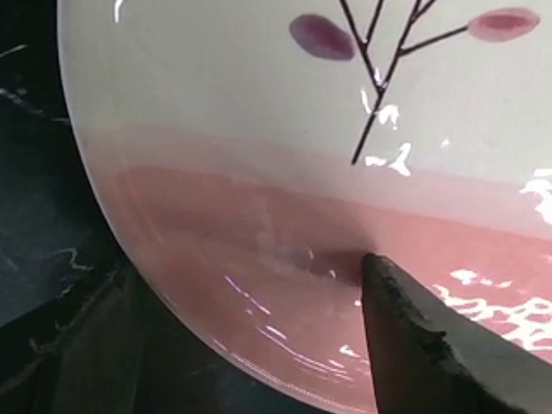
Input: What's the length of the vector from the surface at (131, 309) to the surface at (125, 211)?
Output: 2.0 cm
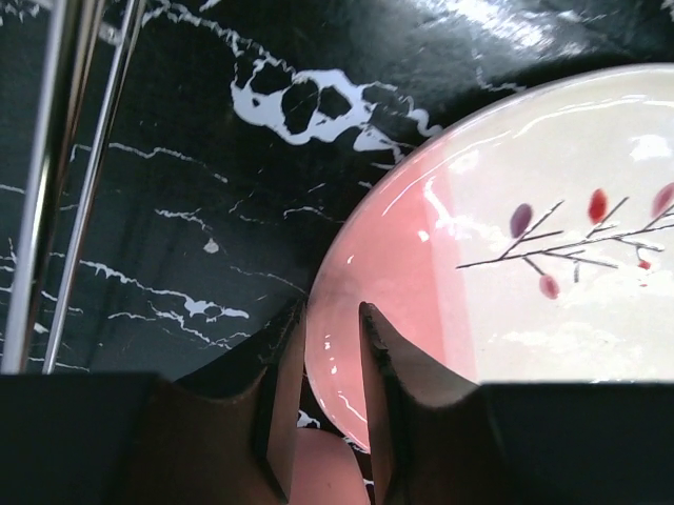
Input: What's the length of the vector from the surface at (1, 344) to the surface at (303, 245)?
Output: 14.4 cm
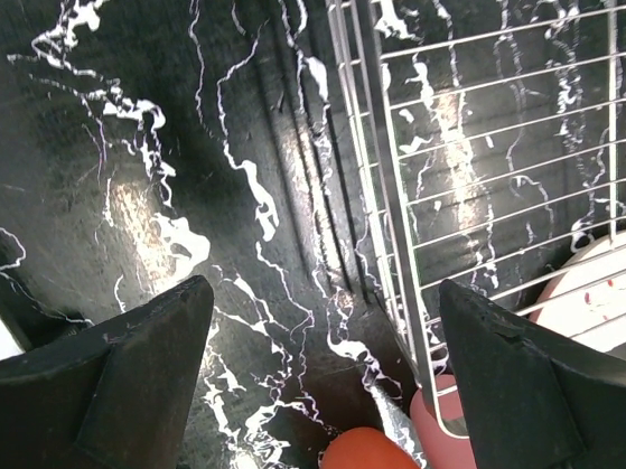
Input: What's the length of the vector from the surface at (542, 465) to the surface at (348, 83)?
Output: 23.5 cm
